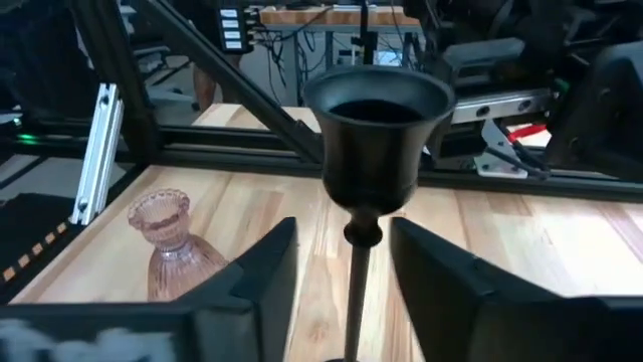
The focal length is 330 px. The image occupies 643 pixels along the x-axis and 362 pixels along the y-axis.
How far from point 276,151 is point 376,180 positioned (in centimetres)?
33.8

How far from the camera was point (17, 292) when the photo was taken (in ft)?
0.881

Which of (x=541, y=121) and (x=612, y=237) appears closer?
(x=541, y=121)

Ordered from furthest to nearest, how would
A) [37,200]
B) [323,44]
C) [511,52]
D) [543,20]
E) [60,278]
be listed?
[323,44]
[37,200]
[60,278]
[543,20]
[511,52]

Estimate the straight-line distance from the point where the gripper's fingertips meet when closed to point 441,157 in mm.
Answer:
78

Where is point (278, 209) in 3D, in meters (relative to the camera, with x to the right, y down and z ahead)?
(-0.043, 0.031, 0.340)

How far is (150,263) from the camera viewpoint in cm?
24.4

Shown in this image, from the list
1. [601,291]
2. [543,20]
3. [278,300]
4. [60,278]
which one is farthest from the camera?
[60,278]

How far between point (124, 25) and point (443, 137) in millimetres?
336

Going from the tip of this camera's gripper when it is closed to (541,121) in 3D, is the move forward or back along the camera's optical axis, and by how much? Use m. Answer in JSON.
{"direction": "forward", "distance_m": 0.049}

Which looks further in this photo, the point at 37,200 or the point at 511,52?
the point at 37,200

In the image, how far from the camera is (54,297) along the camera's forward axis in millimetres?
263

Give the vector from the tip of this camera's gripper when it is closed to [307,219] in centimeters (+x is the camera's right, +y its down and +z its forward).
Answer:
(-2.3, 2.1, 21.9)

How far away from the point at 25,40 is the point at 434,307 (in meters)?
0.601

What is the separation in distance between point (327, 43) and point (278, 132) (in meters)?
1.523

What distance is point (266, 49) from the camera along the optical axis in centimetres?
146.0

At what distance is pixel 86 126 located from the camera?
448mm

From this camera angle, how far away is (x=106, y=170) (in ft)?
1.160

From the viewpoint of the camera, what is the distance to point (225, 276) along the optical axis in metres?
0.067

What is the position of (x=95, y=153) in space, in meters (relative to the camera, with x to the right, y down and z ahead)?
(-0.240, -0.029, 0.347)

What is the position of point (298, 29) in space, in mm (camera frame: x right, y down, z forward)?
(-83, -584, 1270)

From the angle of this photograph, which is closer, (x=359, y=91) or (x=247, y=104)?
(x=359, y=91)

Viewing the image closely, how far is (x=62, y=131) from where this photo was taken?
44.7 cm

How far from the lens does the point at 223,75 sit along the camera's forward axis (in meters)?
0.326

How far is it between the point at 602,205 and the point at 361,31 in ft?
3.489

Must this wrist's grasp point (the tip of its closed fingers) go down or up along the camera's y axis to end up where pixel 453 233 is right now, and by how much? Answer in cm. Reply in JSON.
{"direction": "down", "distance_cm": 3.2}

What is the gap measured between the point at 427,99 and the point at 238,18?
148.1 cm
